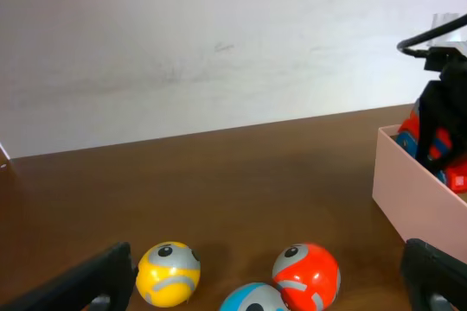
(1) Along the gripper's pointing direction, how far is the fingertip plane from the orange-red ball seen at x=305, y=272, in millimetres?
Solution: Approximately 90 millimetres
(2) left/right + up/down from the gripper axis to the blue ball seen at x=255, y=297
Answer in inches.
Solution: 0.4 inches left, 4.3 inches down
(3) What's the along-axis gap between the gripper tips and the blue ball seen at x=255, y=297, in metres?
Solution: Approximately 0.067 metres
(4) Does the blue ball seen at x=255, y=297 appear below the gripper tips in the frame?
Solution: Yes
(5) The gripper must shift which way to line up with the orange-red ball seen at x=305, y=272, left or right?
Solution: Right
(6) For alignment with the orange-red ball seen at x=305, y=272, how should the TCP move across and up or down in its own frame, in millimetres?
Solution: 28 millimetres right, 110 millimetres down
